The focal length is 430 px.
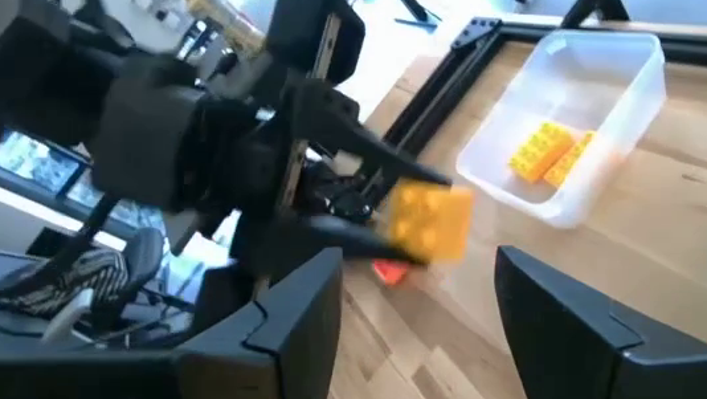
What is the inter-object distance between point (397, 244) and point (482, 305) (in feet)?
0.818

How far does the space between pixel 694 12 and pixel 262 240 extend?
70.21 inches

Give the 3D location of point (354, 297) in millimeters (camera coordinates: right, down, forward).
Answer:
(2, 126, 556)

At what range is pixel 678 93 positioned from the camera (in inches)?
14.87

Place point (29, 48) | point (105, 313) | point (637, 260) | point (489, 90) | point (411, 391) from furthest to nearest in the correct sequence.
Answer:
1. point (105, 313)
2. point (489, 90)
3. point (411, 391)
4. point (637, 260)
5. point (29, 48)

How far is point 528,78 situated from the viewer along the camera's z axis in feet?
1.479

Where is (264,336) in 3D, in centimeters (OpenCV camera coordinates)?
(-1.3, 2.0, 6.4)

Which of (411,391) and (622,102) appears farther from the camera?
(411,391)

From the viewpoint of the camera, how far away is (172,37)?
2.953m

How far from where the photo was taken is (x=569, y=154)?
1.325 ft

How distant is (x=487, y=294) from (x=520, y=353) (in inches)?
13.81

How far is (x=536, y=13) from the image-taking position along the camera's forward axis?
191.9 cm

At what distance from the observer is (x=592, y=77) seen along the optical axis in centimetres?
45.0

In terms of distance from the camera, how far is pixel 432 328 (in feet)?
1.469

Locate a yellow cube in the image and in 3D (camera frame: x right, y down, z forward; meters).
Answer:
[429, 220], at (0.036, 0.010, 0.198)

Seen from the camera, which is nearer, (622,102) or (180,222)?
(622,102)

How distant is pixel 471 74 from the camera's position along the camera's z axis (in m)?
0.593

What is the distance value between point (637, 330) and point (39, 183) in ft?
12.377
